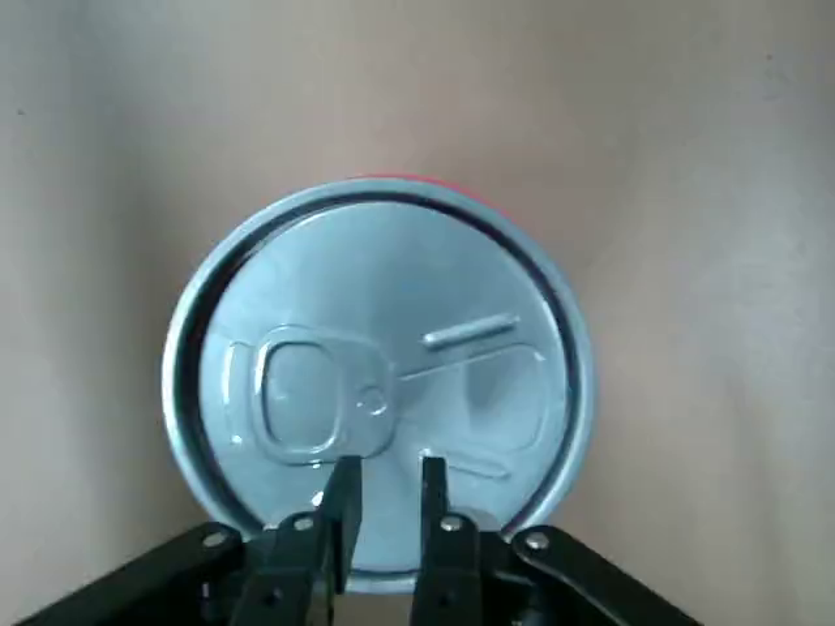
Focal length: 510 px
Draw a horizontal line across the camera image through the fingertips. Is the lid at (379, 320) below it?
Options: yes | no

no

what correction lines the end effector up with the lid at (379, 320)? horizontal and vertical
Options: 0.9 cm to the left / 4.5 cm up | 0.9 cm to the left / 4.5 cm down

0.9 cm to the left / 4.5 cm up

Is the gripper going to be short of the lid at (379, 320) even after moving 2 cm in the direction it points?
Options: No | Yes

Yes

